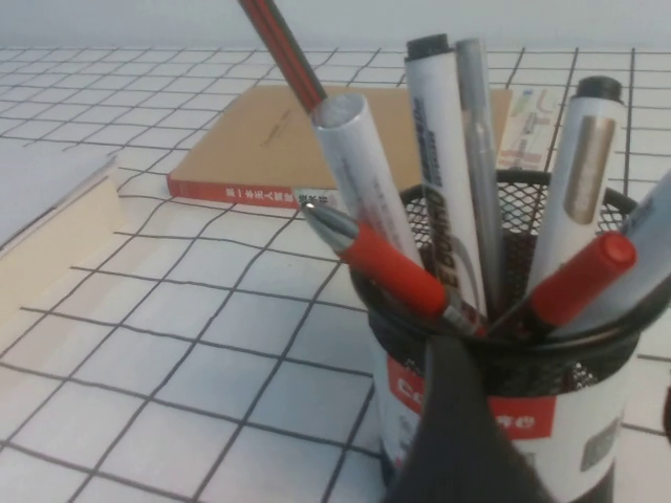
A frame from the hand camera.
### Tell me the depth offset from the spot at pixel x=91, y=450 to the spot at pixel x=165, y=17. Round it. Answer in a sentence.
It's 48 cm deeper.

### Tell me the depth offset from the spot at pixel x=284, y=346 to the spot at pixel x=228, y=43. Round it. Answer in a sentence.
It's 44 cm deeper.

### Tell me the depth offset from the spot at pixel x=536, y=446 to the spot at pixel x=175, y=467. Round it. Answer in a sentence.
It's 8 cm deeper.

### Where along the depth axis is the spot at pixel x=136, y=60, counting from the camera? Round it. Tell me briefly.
About 75 cm.

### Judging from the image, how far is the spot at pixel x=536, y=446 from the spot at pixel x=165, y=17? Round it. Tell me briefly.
Approximately 72 cm.

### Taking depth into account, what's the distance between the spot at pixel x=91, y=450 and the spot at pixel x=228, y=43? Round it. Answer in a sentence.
It comes to 58 cm.

